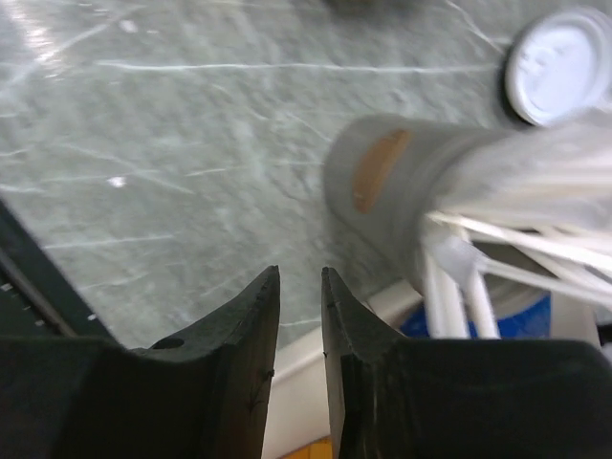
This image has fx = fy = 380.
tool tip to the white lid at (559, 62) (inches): 12.5
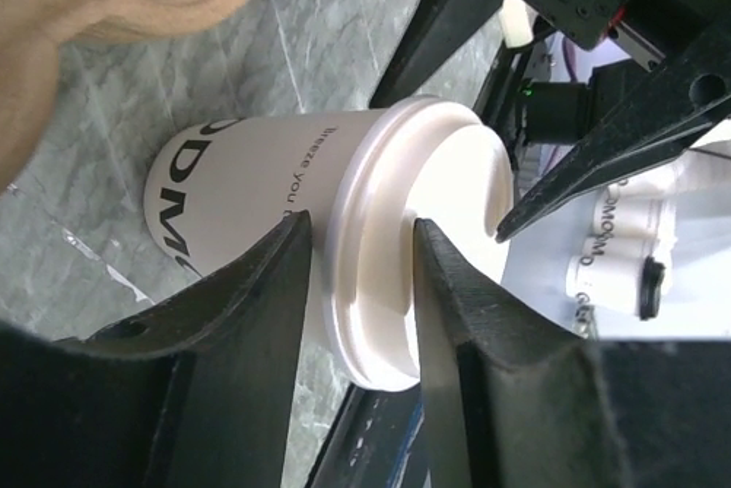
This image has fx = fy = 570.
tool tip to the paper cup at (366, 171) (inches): 0.6
